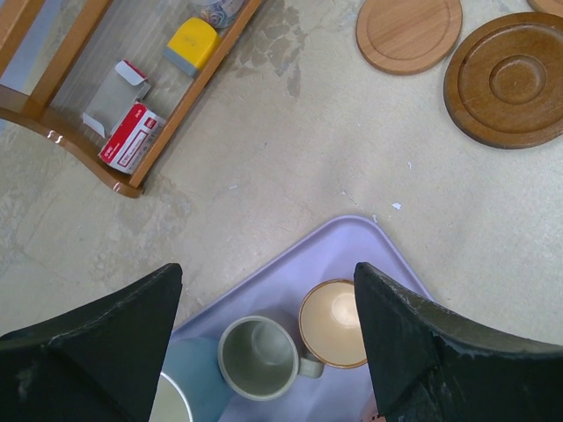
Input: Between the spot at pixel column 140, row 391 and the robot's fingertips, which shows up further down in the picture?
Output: The spot at pixel column 140, row 391
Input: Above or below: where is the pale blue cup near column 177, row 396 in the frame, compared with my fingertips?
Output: Below
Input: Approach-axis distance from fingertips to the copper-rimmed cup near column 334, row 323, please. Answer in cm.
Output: 4.5
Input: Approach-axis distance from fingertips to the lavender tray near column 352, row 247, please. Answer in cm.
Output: 10.1
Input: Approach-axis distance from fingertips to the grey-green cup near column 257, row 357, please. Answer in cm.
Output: 3.2
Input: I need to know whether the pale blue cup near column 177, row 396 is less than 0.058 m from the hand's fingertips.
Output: No
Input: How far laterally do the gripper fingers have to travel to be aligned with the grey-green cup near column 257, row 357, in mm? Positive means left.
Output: +18
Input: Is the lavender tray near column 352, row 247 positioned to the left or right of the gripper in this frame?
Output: right
